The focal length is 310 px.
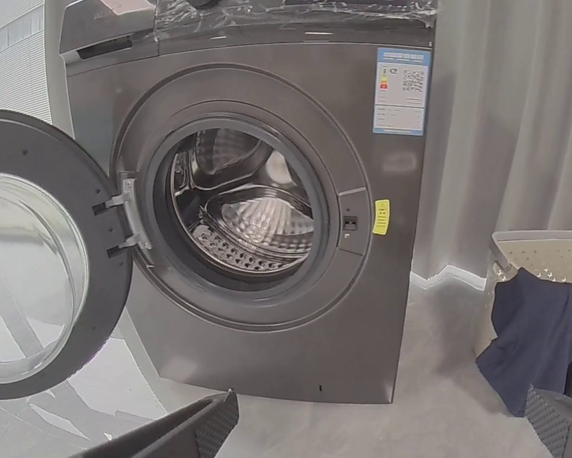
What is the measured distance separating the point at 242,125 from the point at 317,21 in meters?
0.174

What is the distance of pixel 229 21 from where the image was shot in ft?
1.234

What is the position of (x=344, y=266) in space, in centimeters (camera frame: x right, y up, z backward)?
(9.2, -6.1, -49.8)

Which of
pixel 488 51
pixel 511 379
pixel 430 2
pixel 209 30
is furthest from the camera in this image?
pixel 488 51

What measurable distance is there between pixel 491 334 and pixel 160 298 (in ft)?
2.426

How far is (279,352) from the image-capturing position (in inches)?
24.28

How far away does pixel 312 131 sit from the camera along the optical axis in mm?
425

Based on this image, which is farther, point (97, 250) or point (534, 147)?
point (534, 147)

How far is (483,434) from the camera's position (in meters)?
0.513

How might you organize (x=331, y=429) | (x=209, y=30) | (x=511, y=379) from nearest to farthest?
(x=209, y=30) → (x=511, y=379) → (x=331, y=429)

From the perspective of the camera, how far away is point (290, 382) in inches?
25.72

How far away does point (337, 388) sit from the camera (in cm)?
63.1

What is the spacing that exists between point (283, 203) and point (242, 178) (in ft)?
0.397

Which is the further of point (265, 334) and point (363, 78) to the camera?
point (265, 334)

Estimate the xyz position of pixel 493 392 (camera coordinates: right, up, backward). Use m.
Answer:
(0.491, -0.417, -0.597)

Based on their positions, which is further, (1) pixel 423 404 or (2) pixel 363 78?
(1) pixel 423 404

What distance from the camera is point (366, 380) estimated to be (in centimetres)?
60.2

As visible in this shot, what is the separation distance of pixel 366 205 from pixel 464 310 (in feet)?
2.353

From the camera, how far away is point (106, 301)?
1.794ft

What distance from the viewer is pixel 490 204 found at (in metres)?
0.911

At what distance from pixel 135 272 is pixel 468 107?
1004 mm

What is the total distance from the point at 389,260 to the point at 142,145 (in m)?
0.442

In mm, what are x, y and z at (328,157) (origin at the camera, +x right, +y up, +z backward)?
(57, 101, -436)
